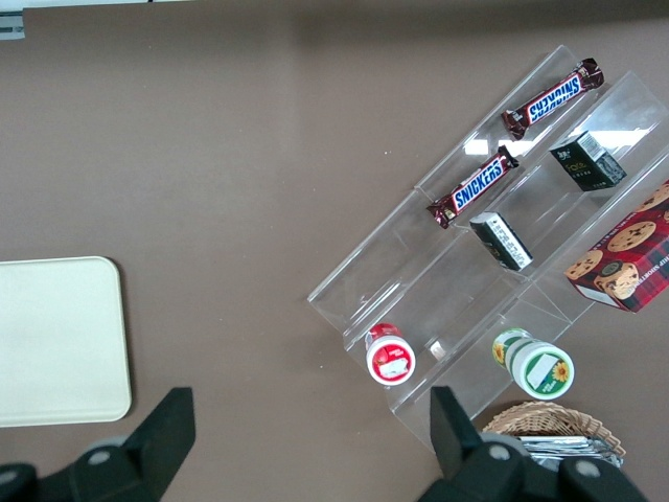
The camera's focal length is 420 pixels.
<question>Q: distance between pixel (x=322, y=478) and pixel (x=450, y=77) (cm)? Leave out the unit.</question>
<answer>63.7</answer>
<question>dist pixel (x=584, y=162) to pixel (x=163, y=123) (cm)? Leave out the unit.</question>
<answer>55.6</answer>
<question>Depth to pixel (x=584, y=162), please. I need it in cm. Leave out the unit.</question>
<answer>47.2</answer>
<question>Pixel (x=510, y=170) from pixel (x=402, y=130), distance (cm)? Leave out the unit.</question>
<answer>16.3</answer>
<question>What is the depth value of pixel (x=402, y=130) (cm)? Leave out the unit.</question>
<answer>61.3</answer>
